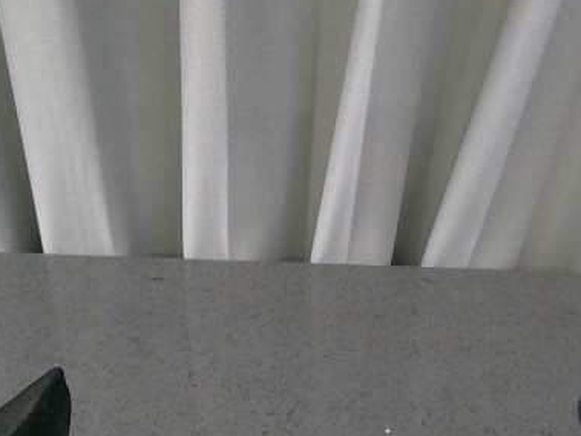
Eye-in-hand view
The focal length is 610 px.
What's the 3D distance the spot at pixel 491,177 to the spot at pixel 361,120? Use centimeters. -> It's about 14.2 centimeters.
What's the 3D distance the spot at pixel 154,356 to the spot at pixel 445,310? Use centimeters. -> It's about 27.7 centimeters.
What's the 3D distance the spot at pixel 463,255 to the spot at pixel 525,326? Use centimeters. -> It's about 10.6 centimeters.
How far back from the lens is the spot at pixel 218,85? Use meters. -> Roughly 0.543 meters from the viewpoint.
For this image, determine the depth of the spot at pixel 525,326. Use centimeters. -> 57.2 centimeters from the camera.
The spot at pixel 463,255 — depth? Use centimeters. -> 65.1 centimeters.
